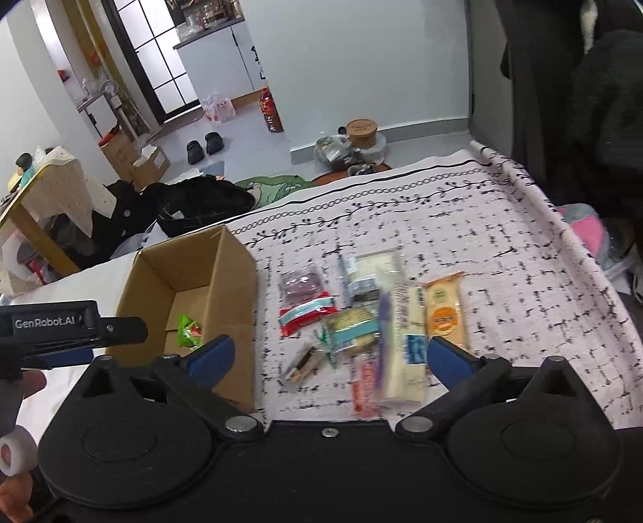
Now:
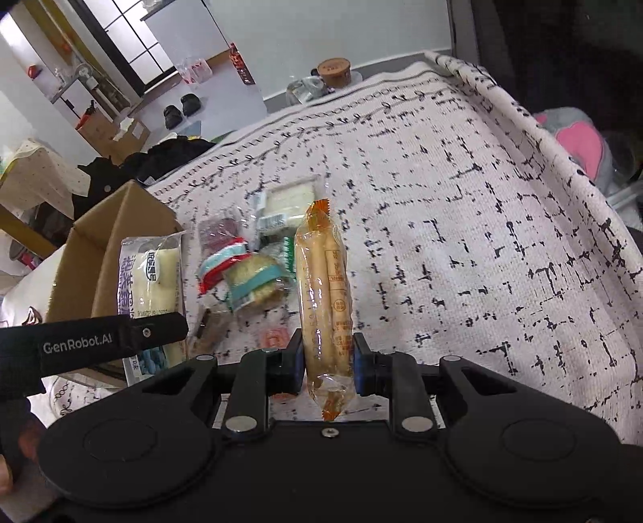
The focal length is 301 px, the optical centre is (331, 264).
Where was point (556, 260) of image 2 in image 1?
[567, 317]
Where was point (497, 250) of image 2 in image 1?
[528, 311]
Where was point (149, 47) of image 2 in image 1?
[175, 76]
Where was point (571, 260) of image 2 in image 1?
[577, 317]
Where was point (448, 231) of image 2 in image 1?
[494, 298]
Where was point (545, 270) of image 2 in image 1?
[560, 324]
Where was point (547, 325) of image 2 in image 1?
hidden
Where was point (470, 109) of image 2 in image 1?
[506, 200]
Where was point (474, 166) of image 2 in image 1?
[511, 248]
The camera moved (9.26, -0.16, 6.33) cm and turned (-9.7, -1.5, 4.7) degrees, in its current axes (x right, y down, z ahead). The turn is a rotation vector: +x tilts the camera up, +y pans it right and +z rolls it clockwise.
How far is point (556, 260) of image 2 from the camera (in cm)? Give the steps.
Match in image 1: (567, 317)
Lens distortion: too large to triangulate
Estimated depth ≈ 17.7 cm
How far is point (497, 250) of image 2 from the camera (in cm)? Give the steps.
Match in image 1: (528, 311)
Lens distortion: too large to triangulate
Estimated depth ≈ 20.0 cm
